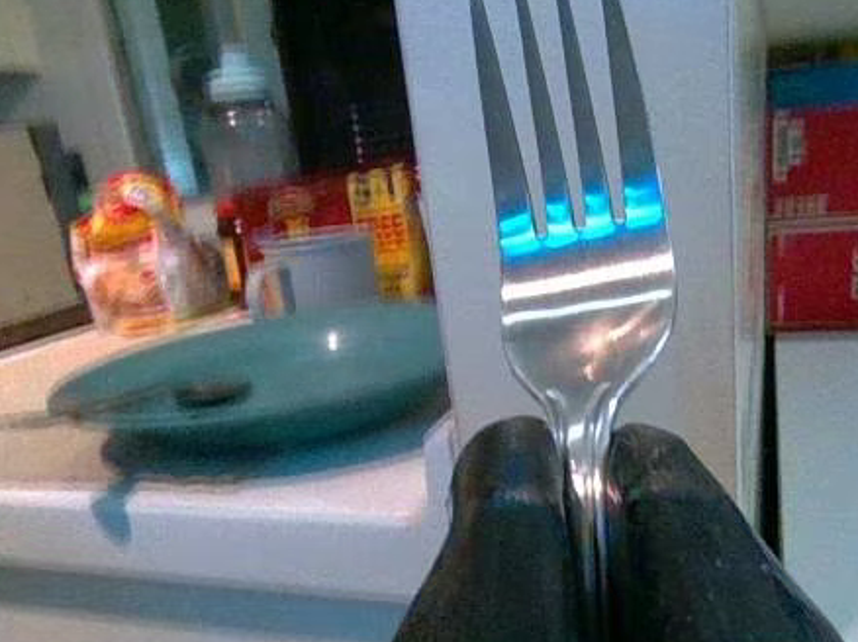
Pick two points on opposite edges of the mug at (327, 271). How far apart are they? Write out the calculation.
True span ≈ 8.6 cm
Opposite edges: (247, 279), (372, 267)
Span in pixels = √((372 − 247)² + (279 − 267)²) = 126 px
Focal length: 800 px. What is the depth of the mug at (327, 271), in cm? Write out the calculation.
Distance = focal length × true span ÷ span in pixels = 800 × 8.6 ÷ 126 = 54.6 cm
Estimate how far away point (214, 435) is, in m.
0.344
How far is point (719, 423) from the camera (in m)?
0.233
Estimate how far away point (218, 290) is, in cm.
78.1
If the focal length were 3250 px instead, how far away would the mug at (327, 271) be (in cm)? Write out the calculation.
Distance = focal length × true span ÷ span in pixels = 3250 × 8.6 ÷ 126 = 221.8 cm
